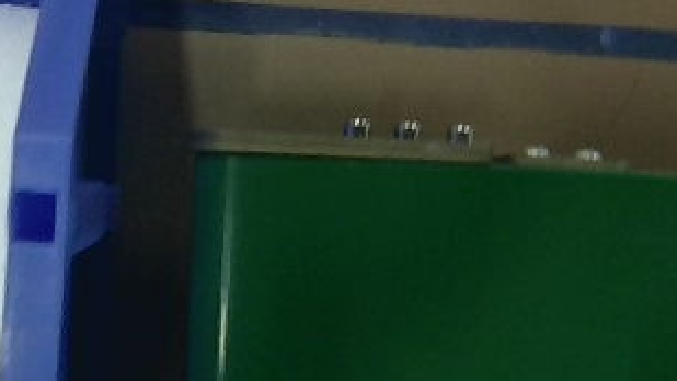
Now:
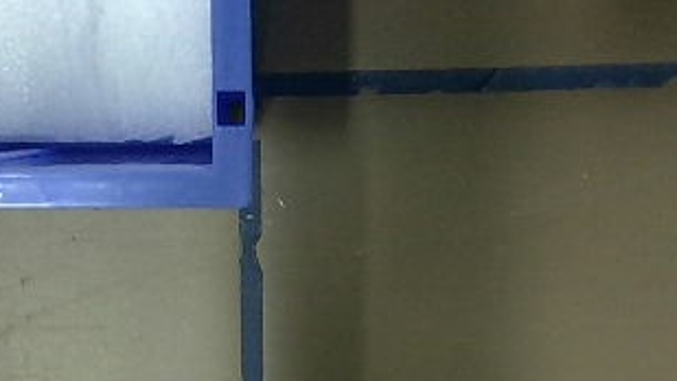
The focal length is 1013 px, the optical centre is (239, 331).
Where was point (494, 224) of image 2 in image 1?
out of view
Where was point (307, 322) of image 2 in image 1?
out of view
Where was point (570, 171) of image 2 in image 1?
out of view
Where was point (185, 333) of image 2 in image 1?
out of view
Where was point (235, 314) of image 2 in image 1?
out of view
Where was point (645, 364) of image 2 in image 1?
out of view
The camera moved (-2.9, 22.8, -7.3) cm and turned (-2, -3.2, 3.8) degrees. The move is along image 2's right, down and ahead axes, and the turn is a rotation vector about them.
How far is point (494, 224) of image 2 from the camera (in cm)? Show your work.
Match in image 1: out of view, so can't triangulate
Depth ≈ 43.9 cm
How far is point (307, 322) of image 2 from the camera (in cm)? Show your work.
Match in image 1: out of view, so can't triangulate
Depth ≈ 44.9 cm
